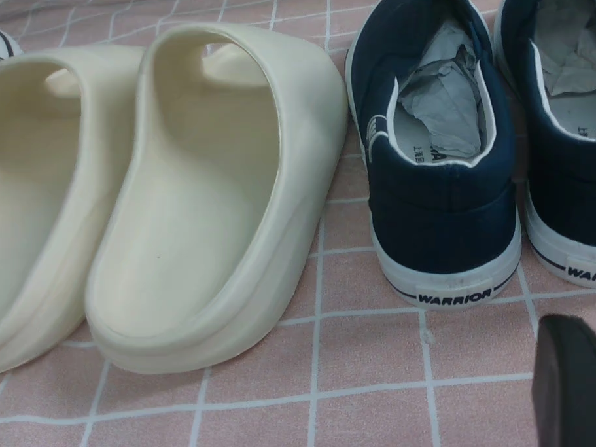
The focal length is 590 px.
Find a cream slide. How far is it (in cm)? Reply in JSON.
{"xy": [39, 137], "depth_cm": 38.6}
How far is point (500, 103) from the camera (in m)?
0.268
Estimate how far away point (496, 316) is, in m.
0.271
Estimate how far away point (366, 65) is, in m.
0.322
